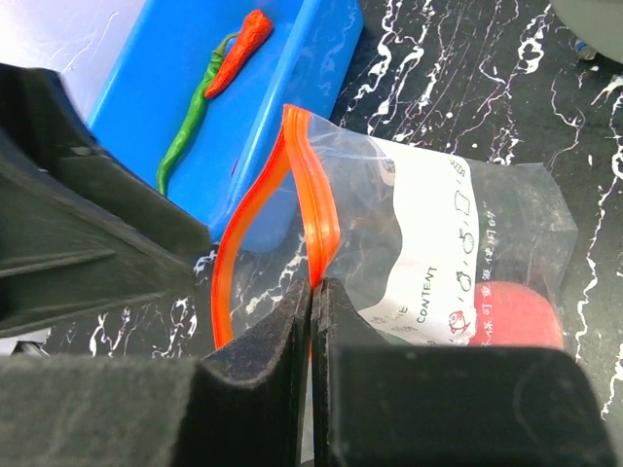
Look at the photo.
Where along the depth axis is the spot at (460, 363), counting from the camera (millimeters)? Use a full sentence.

From the lens, the spot at (460, 363) is about 33 millimeters away.

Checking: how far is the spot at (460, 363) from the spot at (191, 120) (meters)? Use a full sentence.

A straight line from the spot at (460, 363) to the spot at (191, 120) would be 0.639 meters long.

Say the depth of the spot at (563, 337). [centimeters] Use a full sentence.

The range from the camera to the spot at (563, 337) is 31.3 centimeters.

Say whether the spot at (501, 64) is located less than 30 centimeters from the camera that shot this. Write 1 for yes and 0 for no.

0

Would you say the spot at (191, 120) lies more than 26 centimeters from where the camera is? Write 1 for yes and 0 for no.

1

